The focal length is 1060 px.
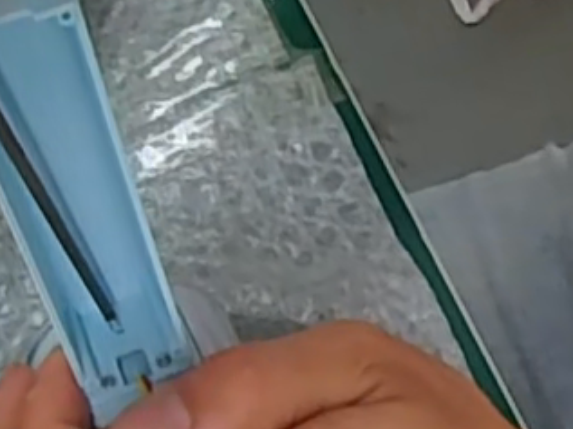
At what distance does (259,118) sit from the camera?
1.075 ft

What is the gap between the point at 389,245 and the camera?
311mm

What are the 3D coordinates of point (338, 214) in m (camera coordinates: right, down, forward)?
(0.015, 0.000, 0.316)

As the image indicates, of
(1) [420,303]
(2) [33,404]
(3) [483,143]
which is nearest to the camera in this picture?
(2) [33,404]

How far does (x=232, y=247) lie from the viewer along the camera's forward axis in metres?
0.309

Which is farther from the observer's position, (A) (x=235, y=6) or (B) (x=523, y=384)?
(B) (x=523, y=384)

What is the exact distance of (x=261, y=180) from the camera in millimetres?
319

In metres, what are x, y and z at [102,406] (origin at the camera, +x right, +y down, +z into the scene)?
(-0.041, 0.042, 0.230)

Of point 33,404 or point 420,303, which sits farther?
point 420,303

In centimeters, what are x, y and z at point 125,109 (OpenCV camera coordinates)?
(-5.0, -3.2, 32.8)

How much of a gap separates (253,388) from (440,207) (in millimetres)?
295

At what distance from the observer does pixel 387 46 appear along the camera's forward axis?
1.135 meters

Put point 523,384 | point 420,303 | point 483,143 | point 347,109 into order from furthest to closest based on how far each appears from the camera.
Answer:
point 483,143, point 523,384, point 347,109, point 420,303

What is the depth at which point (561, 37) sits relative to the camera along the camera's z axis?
1.179 meters

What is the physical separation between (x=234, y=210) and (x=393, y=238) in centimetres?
4.8

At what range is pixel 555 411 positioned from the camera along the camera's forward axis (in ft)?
1.479

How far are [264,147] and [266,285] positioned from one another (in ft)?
0.158

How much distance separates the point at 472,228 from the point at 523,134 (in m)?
0.743

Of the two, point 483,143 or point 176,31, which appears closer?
point 176,31

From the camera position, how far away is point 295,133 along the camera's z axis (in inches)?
12.83

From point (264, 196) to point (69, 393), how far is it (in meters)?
0.113

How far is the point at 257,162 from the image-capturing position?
322 millimetres

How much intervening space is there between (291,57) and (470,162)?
0.870 metres
